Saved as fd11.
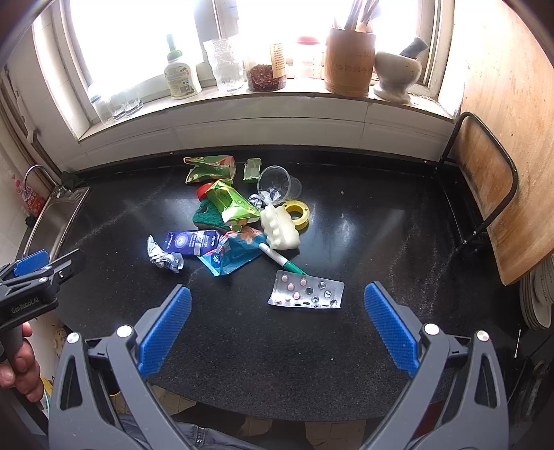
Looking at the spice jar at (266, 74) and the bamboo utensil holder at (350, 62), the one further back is the spice jar.
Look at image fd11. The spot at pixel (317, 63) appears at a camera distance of 35.2 cm.
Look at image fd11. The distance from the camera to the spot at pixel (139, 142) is 47.7 cm.
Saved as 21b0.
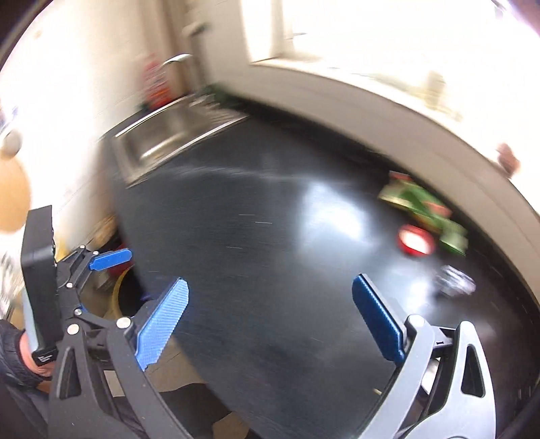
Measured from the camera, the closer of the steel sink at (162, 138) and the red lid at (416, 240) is the red lid.
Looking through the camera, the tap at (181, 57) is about 64.6 cm away.
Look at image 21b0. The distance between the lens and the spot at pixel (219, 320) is 26.9 cm.
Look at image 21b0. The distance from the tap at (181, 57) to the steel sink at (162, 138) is 40.4 cm.
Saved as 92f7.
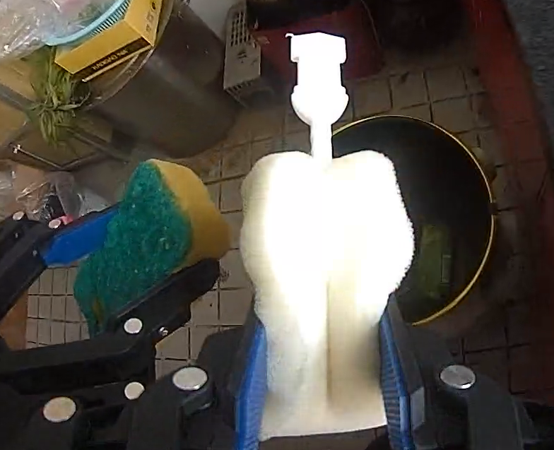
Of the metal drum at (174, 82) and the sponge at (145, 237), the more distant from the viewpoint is the metal drum.
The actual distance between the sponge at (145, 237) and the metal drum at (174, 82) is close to 90.9 cm.
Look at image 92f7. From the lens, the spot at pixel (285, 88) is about 114.0 cm away.
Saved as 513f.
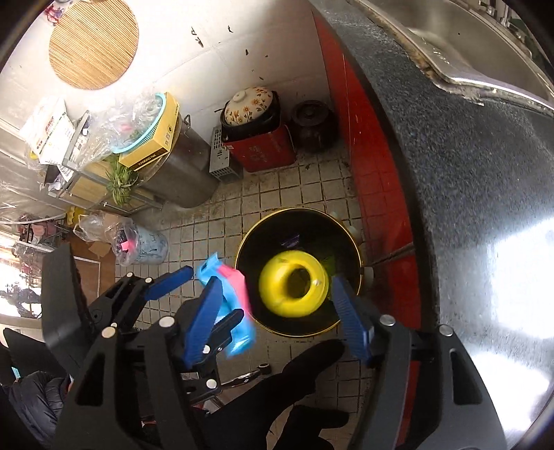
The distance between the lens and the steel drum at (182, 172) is 86.5 cm.
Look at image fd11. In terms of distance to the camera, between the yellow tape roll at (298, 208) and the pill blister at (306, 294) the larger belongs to the yellow tape roll.
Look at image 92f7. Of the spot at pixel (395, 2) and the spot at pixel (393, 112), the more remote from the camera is the spot at pixel (393, 112).
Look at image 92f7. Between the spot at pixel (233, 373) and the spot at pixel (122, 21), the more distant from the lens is the spot at pixel (122, 21).
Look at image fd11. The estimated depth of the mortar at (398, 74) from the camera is 28.0 cm.
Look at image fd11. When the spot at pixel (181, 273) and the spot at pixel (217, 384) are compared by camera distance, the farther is the spot at pixel (181, 273).
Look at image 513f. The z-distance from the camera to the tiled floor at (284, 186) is 98.3 cm.
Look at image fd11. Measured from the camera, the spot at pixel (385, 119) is 37.1 cm away.
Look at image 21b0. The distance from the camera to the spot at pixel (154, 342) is 7.0 cm.
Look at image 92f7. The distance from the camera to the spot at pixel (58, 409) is 7.2 cm.
